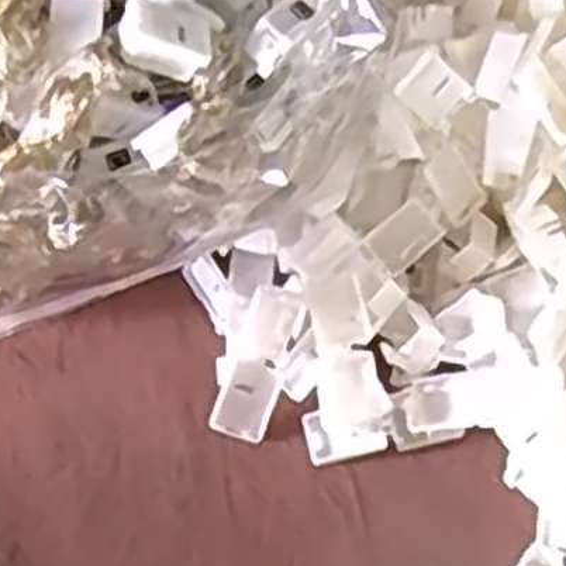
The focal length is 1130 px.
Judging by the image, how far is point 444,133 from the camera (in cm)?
40.7

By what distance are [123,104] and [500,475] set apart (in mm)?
184

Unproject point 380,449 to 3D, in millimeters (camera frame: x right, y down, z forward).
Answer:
(35, 59, 406)

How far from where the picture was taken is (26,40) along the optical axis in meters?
0.35

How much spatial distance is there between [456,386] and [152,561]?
0.397 feet

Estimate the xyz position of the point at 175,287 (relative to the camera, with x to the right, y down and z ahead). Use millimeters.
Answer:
(-43, 2, 444)

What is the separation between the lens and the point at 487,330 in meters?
0.39

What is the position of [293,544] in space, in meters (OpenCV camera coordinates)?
(0.003, 0.089, 0.388)

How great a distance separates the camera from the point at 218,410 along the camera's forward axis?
40.8cm

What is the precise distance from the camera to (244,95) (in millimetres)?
373

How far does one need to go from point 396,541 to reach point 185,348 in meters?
0.11

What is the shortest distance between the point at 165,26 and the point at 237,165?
0.06 m

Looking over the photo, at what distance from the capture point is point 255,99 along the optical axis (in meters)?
0.37

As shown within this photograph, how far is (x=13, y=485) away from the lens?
40.0cm

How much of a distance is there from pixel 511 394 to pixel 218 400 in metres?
0.10

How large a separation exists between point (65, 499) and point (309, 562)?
8.8 cm

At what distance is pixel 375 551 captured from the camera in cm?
38.9

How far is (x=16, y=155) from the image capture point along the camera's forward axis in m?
0.34
